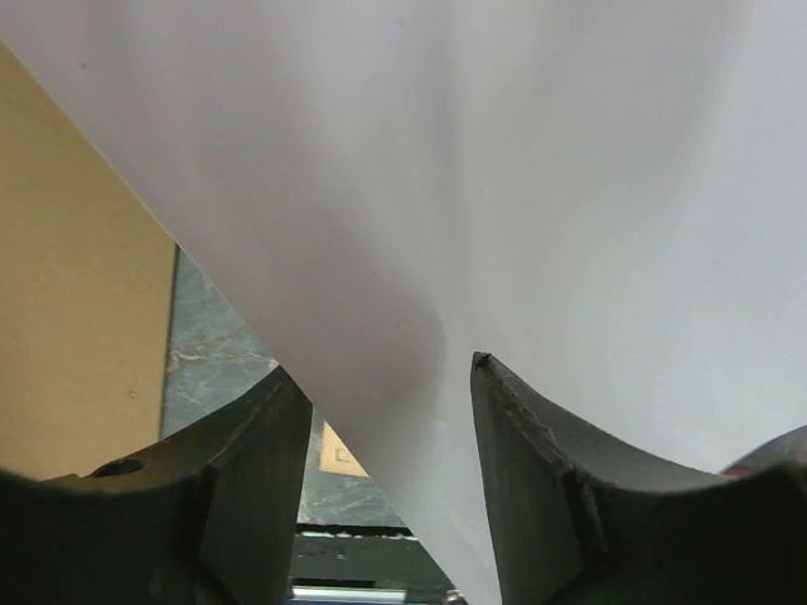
With respect to the fingers, the white sheet at 598,189 is located on the right.
The gap between the jaw tips and the brown board at 19,251 is about 19.5 cm.
